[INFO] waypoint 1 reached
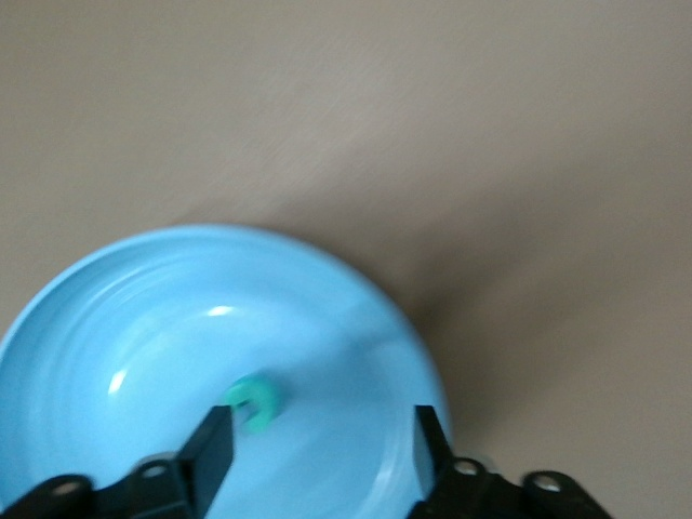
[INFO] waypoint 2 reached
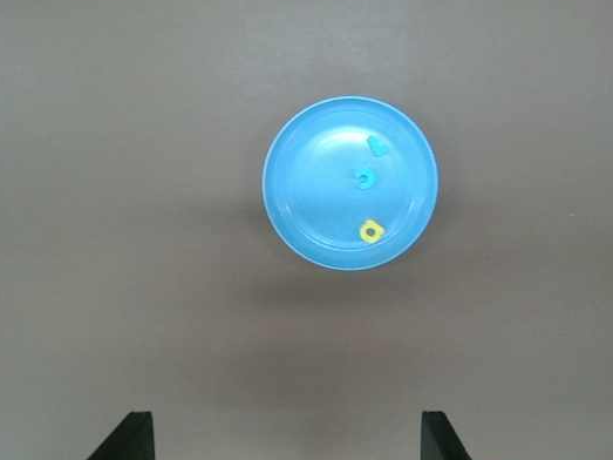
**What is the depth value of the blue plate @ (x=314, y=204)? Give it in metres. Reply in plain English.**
The blue plate @ (x=314, y=204) sits about 0.542 meters away.

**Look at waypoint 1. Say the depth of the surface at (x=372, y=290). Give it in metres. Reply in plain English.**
Roughly 0.190 meters from the viewpoint.

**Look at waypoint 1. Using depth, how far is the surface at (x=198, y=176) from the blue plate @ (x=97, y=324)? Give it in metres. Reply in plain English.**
About 0.079 meters, straight-line.

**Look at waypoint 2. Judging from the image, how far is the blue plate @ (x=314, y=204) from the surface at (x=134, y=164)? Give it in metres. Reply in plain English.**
roughly 0.220 meters

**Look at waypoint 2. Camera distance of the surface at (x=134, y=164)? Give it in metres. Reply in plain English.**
Estimated at 0.548 meters.

